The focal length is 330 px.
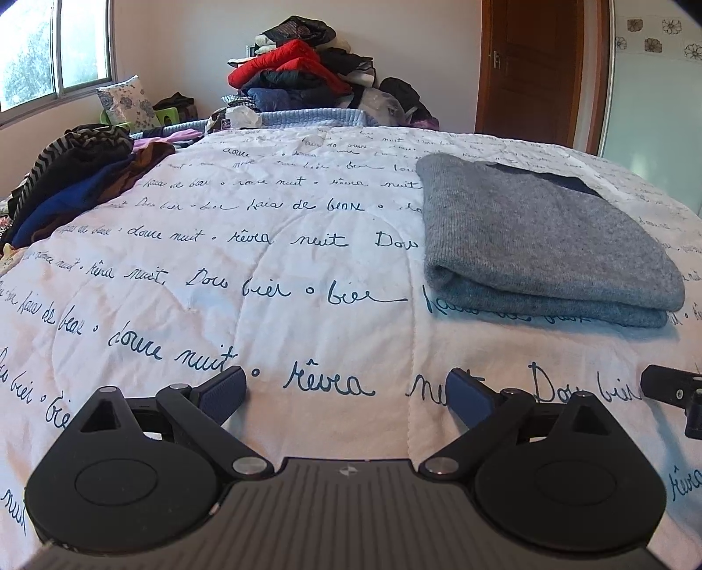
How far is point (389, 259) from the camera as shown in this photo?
0.793 feet

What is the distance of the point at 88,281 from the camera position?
0.222 metres

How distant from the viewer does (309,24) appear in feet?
4.952

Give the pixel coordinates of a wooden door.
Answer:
(535, 66)

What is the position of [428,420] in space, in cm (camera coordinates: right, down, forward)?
(3.7, 5.8, 14.0)

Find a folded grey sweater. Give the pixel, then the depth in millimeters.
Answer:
(540,237), 208 millimeters

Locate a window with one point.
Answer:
(53, 48)

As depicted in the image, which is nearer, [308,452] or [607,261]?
[308,452]

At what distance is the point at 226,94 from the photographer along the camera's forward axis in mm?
2217

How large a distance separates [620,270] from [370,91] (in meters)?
2.083

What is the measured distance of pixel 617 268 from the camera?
0.179m

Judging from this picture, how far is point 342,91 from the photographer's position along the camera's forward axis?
1741 millimetres

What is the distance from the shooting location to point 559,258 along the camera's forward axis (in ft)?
0.613

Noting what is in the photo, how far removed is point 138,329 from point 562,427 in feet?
0.725

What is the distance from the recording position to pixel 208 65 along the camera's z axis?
2.039 meters

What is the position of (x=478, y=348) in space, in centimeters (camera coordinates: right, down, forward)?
(7.3, 3.0, 17.0)

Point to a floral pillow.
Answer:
(127, 101)

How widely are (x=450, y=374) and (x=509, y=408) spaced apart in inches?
2.21

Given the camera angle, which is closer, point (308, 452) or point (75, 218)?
point (308, 452)

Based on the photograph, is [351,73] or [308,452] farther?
[351,73]

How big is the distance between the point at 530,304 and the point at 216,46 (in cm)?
292.0
